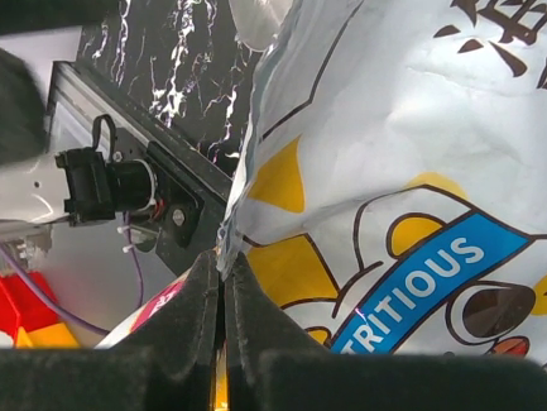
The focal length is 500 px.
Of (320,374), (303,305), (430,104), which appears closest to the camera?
(320,374)

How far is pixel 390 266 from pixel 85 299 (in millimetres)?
750

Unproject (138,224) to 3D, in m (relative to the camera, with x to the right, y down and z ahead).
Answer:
(-0.183, 0.025, 0.656)

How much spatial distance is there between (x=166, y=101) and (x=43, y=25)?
1.682ft

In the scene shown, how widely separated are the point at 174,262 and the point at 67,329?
38.1cm

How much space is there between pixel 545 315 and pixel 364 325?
0.175 ft

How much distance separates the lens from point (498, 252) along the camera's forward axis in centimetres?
14.5

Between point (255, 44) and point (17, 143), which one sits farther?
point (255, 44)

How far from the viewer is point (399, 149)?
0.139 meters

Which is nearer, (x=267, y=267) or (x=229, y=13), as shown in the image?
(x=267, y=267)

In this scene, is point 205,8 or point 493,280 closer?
point 493,280

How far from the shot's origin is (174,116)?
0.581 m

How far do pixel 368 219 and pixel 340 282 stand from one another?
0.074 feet

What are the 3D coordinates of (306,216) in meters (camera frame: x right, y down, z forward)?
(0.009, 0.003, 0.142)

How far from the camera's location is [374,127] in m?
0.139

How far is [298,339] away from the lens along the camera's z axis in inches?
3.30

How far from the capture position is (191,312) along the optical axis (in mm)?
94

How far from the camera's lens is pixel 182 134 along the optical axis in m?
0.575

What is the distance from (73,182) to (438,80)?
1.486 feet

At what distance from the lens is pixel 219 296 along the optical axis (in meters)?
0.106

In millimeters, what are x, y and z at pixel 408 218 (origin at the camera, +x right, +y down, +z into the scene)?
(38, 4, 146)

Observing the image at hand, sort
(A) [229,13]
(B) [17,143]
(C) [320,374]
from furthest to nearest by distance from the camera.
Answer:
1. (A) [229,13]
2. (B) [17,143]
3. (C) [320,374]

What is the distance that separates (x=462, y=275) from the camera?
150mm
